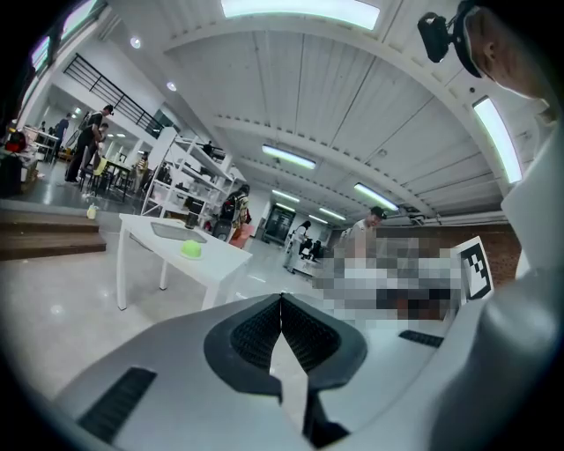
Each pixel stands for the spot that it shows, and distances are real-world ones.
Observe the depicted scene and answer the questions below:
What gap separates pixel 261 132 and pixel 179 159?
1.670 meters

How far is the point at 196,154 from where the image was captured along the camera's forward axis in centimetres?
234.4

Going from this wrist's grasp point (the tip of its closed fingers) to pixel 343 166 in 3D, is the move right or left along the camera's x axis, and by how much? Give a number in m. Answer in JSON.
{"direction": "right", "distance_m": 1.286}

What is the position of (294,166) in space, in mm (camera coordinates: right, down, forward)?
(411, -1773, 3755)

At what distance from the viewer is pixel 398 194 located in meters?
2.272

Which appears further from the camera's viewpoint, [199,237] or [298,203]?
[298,203]

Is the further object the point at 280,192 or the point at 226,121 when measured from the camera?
the point at 280,192

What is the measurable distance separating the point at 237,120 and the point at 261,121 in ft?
2.008

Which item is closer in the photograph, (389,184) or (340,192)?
(389,184)

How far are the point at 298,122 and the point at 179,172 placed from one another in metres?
2.227

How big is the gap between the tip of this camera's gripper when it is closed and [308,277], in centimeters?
411.1

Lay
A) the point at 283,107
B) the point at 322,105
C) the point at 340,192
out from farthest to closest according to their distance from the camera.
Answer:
the point at 340,192 → the point at 283,107 → the point at 322,105

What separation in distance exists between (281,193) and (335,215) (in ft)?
7.612

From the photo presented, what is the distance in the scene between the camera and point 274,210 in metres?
5.283

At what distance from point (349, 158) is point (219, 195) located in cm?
366.7

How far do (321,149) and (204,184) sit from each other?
2818 mm

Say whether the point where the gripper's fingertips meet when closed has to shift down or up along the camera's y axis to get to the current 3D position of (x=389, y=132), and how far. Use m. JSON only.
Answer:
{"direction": "up", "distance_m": 1.414}

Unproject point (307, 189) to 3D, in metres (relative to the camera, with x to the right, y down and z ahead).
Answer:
(1.001, -1.358, 4.785)

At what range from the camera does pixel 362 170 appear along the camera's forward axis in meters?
2.308

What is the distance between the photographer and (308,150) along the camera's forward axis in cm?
238.2

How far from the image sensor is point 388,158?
181.7cm

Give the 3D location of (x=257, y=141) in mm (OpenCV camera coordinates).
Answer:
(-599, -2206, 3082)

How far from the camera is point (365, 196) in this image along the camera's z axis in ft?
11.618

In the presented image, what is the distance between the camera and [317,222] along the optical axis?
209.80 inches

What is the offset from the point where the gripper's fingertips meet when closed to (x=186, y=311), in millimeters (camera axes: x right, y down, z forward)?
(-893, 745, 857)

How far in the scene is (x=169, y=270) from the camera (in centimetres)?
137.9

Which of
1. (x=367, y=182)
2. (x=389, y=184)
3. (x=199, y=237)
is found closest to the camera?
(x=199, y=237)
